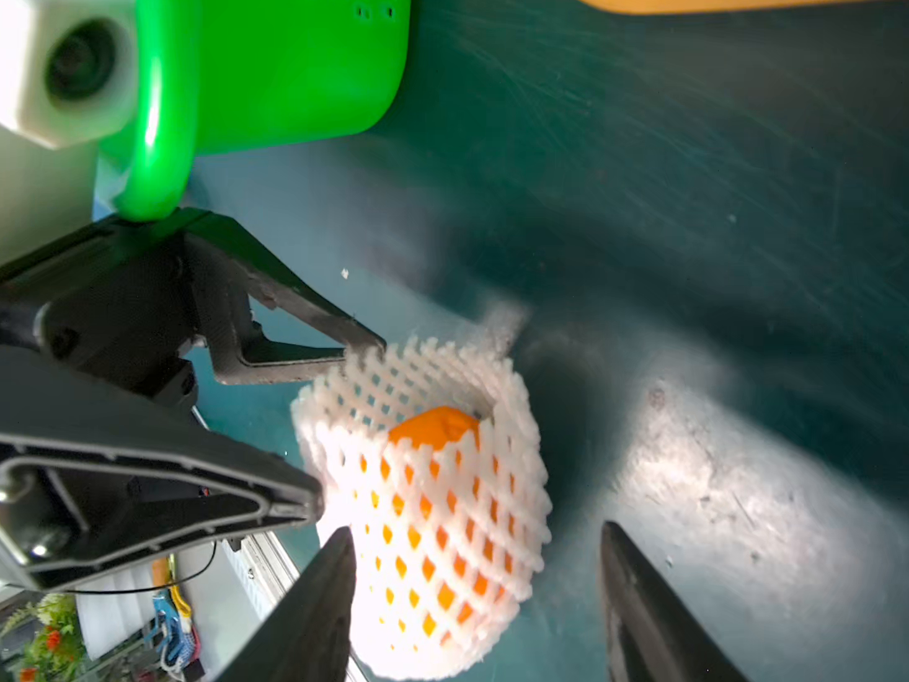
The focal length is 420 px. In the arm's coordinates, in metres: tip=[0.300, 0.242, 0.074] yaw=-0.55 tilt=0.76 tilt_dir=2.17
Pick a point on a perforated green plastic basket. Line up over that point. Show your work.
Perforated green plastic basket: at (274, 52)
Spot straight below the gripper: (542, 495)
Gap right in the image ≈ -0.083 m
Gap up in the image ≈ 0.119 m
Image right, in the arm's axes = (cos(yaw), sin(yaw)) = (cos(-0.55), sin(-0.55)) = (0.853, -0.523)
Image up, in the arm's axes = (-sin(yaw), cos(yaw)) = (0.523, 0.853)
Move = gap right * image right + gap up * image up = -0.083 * (0.853, -0.523) + 0.119 * (0.523, 0.853) = (-0.009, 0.145) m
New position = tip + move = (0.300, 0.242) + (-0.009, 0.145) = (0.291, 0.387) m
Distance to move = sqrt((-0.009)^2 + 0.145^2) = 0.145 m
Already lined up (within 0.02 m)? 0.145 >= 0.02, so no
